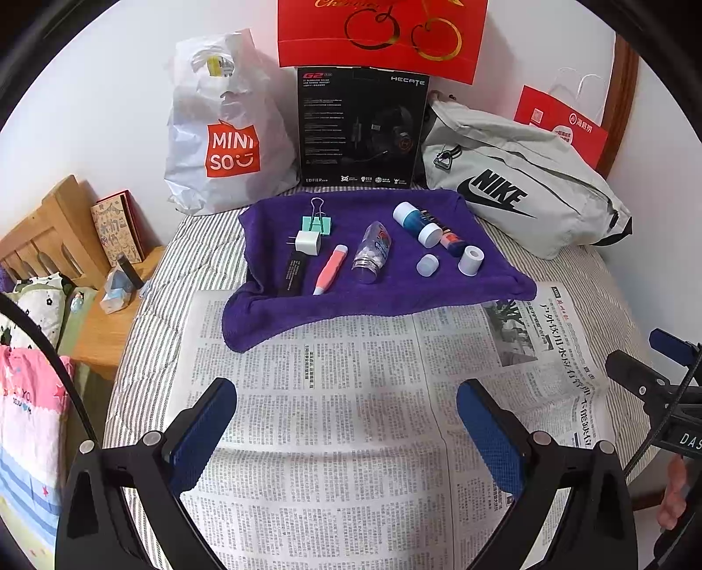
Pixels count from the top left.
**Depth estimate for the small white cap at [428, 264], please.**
approximately 328 mm

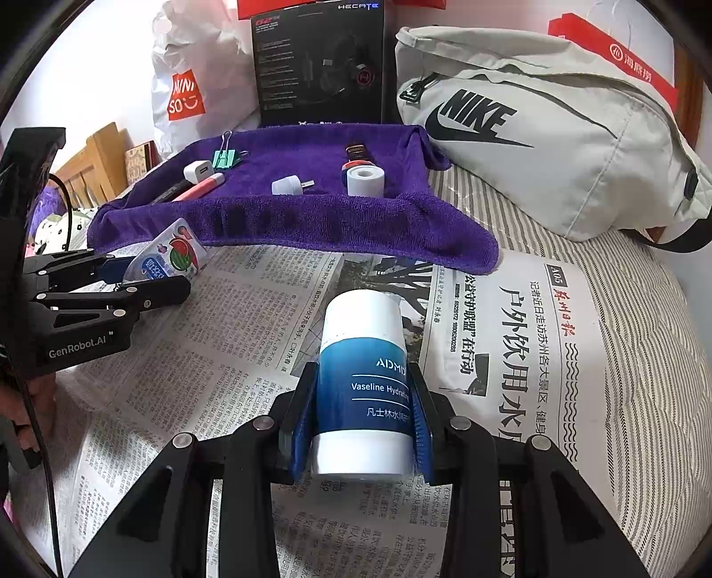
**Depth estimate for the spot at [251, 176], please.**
approximately 267 mm

